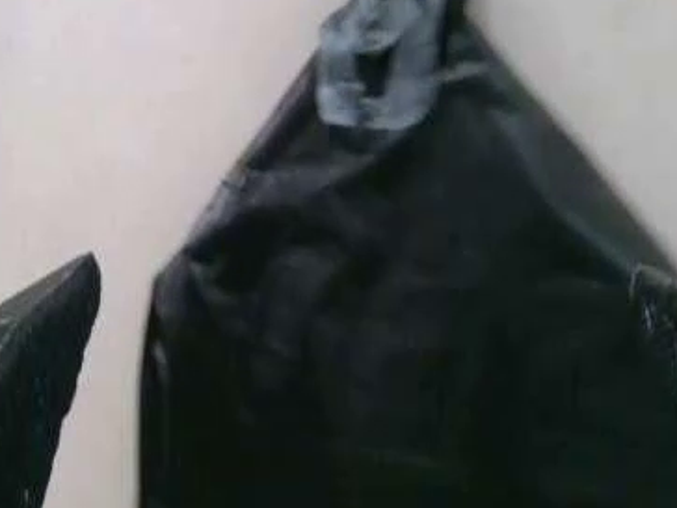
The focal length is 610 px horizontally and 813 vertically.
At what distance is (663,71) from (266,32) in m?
0.210

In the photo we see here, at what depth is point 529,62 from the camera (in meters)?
0.283

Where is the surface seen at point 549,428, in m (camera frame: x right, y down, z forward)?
(0.088, 0.055, 0.259)

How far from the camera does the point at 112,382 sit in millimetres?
399

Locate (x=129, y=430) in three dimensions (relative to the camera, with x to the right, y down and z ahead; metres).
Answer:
(-0.140, 0.089, 0.394)

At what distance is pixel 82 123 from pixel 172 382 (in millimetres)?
164

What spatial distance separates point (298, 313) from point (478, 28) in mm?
134

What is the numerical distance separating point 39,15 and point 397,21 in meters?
0.286

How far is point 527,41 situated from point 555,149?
0.134 ft

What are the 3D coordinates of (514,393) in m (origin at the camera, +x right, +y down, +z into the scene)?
(0.075, 0.045, 0.264)

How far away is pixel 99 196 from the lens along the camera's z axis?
404 millimetres

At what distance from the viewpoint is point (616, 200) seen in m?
0.266

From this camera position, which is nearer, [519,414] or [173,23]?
[519,414]

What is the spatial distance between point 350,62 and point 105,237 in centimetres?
20.5

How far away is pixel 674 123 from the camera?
25.8 centimetres

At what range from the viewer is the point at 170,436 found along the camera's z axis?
1.125 ft

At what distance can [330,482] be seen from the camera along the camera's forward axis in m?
0.295

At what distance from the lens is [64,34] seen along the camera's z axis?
16.50 inches

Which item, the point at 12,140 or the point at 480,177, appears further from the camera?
the point at 12,140

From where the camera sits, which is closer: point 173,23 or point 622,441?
point 622,441

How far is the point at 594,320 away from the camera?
0.842ft
